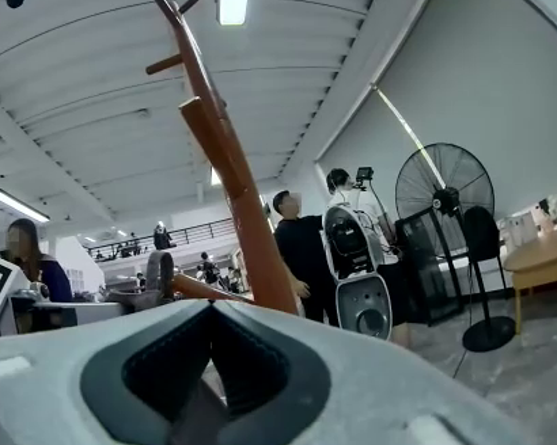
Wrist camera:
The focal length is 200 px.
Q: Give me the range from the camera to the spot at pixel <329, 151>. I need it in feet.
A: 11.0ft
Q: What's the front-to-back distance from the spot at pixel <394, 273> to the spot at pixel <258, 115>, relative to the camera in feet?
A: 3.9ft
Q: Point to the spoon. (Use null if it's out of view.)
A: null
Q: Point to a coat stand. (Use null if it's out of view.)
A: <226, 156>
